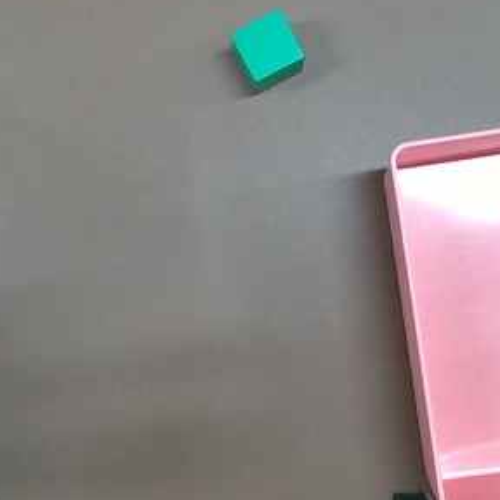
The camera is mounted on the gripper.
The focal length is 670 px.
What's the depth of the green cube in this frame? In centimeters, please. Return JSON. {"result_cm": 58.9}
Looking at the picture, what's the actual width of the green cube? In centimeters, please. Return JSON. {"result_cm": 5.3}
